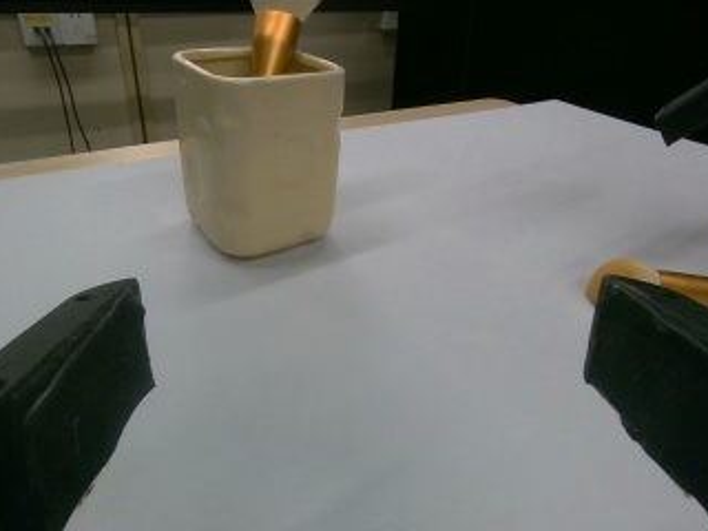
<question>Width of the cup at <259, 151> please. Measure in millimeters.</question>
<answer>93</answer>
<question>Depth estimate for the cup at <259, 151>, please. Measure in millimeters.</question>
<answer>257</answer>
<question>Give me the range from the camera to the loose brush at <702, 288>. Measure in millimeters.</question>
<answer>274</answer>
